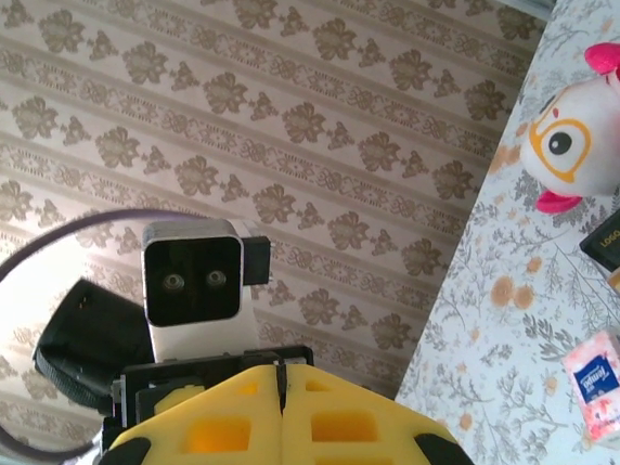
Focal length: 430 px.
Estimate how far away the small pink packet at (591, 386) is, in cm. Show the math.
True size ≈ 7.8 cm
Edge pixels: (591, 336), (591, 439)
Size in the image = 439 − 336 = 103 px
Distance from the camera = focal length × true size ÷ size in the image = 430 × 7.8 ÷ 103 = 32.6 cm
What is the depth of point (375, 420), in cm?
6.8
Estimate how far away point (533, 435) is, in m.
0.40
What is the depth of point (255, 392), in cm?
7.8
